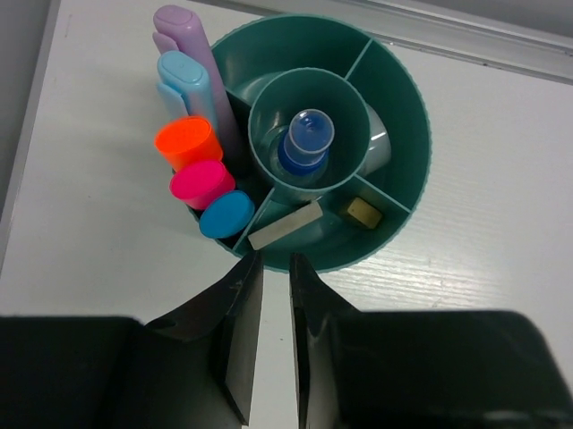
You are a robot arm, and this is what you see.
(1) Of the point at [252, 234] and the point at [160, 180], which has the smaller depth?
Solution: point at [252, 234]
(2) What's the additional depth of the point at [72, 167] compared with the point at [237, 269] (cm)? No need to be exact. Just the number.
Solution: 16
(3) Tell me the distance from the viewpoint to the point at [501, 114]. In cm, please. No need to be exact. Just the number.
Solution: 31
